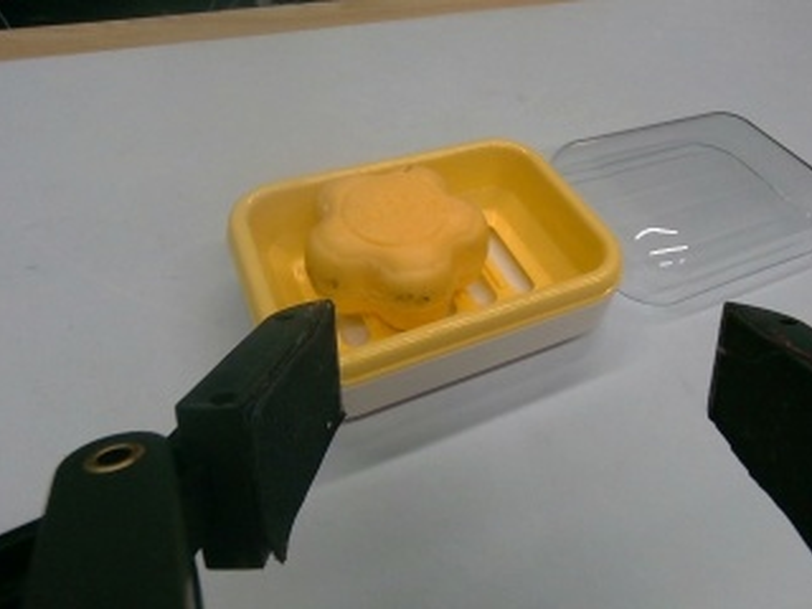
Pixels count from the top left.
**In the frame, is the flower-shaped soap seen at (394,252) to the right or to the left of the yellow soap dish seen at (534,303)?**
left

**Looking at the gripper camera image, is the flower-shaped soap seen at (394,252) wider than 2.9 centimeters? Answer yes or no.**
yes

